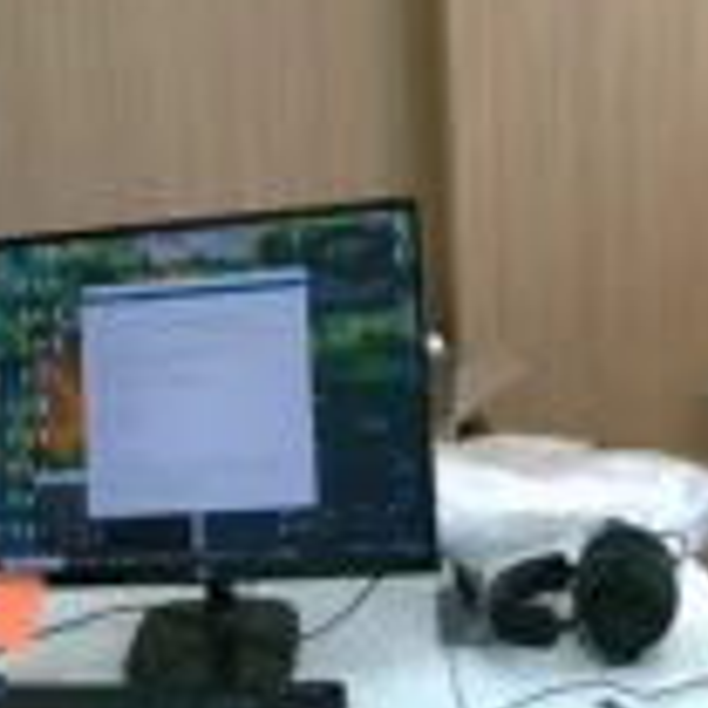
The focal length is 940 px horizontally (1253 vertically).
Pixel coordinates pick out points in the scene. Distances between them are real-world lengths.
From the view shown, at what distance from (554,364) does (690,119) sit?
650mm

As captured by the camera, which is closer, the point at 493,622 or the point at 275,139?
the point at 493,622

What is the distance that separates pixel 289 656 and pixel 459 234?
1682mm

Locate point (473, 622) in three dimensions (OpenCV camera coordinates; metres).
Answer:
(0.140, 0.243, 1.188)

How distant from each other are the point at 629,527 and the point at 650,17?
6.018ft

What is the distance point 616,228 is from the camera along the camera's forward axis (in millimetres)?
2732

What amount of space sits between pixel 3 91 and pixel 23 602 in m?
1.92

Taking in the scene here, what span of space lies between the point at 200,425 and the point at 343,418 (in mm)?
168

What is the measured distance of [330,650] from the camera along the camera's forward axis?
1151 millimetres

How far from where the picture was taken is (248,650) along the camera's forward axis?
3.693ft

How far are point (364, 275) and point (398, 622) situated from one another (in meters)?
0.34

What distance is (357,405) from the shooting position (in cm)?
109.7

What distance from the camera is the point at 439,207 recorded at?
9.401ft

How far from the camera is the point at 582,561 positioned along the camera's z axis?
1.13 metres

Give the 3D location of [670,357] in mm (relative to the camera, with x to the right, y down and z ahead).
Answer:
(894, 0, 2810)

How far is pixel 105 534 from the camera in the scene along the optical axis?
1.11 metres

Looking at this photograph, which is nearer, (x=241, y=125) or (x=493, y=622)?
(x=493, y=622)

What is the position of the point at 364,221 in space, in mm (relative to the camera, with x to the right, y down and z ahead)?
(10, -117, 1091)

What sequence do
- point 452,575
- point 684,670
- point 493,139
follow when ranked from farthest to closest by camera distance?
point 493,139
point 452,575
point 684,670

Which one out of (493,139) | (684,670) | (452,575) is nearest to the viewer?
(684,670)

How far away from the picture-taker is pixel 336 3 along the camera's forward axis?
9.167 ft

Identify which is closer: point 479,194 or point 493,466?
point 493,466

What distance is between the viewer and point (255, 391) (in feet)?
3.60
